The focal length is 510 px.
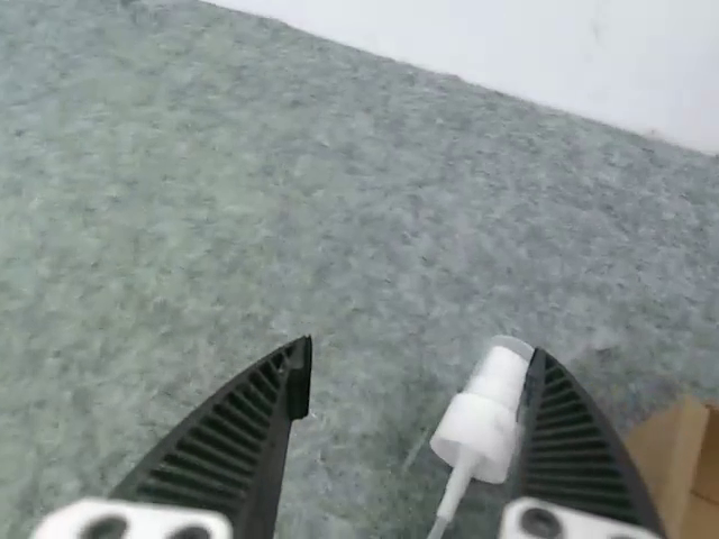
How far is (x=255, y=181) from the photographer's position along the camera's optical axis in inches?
9.97

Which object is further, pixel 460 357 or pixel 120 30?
pixel 120 30

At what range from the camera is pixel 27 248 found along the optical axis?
23.3 cm

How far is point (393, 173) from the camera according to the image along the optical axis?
256mm

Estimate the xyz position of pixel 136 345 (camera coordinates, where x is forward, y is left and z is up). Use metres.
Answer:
(0.207, 0.095, -0.030)

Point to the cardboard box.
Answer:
[676, 449]

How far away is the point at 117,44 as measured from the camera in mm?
310

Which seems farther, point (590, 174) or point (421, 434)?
point (590, 174)

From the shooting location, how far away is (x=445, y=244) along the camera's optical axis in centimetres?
23.3

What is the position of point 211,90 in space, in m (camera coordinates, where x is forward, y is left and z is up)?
(0.288, 0.090, 0.102)

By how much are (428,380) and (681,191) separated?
0.564 ft

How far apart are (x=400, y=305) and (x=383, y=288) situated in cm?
1.1

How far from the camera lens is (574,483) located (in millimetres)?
86

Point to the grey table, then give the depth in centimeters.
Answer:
(169, 190), 25.2 centimeters

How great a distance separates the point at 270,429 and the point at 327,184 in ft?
0.557

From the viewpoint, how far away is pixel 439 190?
25.1cm

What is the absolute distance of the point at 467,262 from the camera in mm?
228

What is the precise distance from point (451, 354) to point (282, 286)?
0.252 feet
